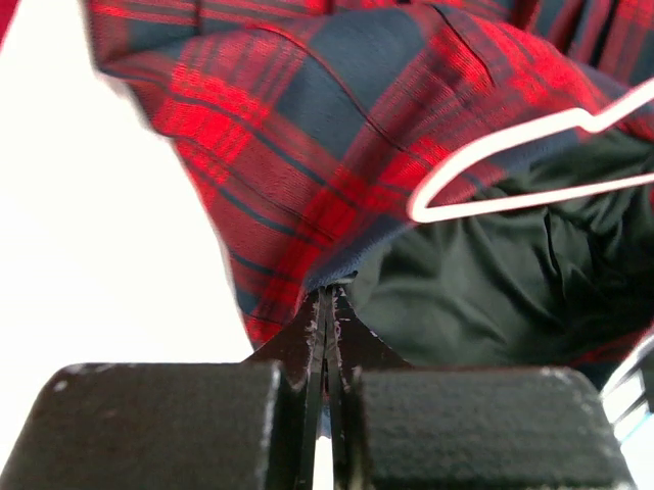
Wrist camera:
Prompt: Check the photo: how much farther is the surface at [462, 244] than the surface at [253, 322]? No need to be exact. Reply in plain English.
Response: My estimate is 6 centimeters.

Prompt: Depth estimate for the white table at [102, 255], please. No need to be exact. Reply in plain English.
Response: 16 centimeters, roughly.

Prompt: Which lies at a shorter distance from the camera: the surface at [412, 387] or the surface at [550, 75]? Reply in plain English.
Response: The surface at [412, 387], I think.

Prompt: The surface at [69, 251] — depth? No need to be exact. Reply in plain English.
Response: It's 15 centimeters away.

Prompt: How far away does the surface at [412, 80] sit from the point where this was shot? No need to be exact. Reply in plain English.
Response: Somewhere near 16 centimeters.

